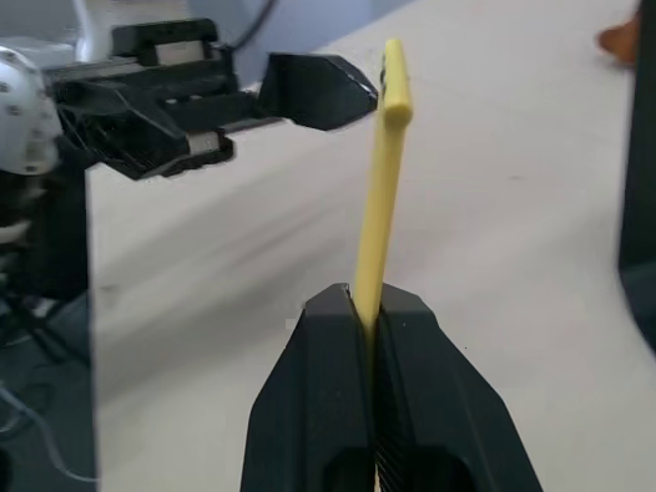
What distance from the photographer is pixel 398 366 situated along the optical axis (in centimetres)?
6.9

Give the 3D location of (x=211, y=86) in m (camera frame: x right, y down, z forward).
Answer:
(-0.050, -0.068, 0.208)

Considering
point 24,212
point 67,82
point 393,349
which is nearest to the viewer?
point 393,349

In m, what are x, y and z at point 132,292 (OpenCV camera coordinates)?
(-0.153, 0.036, 0.377)

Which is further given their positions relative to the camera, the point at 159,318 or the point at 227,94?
the point at 159,318

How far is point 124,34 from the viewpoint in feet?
0.650

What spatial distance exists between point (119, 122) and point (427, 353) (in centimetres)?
15.1

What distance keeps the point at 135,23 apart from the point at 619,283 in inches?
10.28

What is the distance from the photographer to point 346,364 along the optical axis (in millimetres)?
68

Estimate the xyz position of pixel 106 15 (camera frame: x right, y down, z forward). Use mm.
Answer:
(-92, -96, 198)

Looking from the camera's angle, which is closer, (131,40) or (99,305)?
(131,40)

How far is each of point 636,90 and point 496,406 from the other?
178 mm

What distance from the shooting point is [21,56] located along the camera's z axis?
244 millimetres

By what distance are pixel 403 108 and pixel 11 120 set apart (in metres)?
0.253

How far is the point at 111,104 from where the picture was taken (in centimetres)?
16.9

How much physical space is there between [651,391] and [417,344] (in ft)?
0.627

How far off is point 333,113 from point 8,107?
0.173 meters

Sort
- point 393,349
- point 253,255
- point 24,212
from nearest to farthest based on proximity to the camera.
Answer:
1. point 393,349
2. point 24,212
3. point 253,255

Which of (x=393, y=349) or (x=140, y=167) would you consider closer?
(x=393, y=349)

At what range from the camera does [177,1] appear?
0.685 ft

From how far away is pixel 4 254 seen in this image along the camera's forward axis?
0.299 metres

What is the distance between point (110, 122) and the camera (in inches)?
6.98

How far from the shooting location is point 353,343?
0.233 ft
